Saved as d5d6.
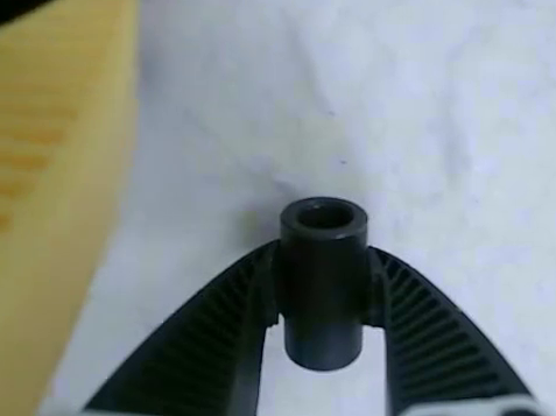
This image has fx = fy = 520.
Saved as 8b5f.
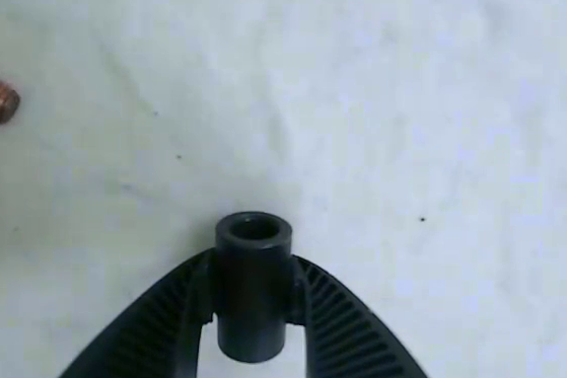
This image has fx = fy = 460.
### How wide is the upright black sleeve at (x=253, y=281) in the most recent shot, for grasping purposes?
22 mm

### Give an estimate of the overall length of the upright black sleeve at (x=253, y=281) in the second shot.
42 mm

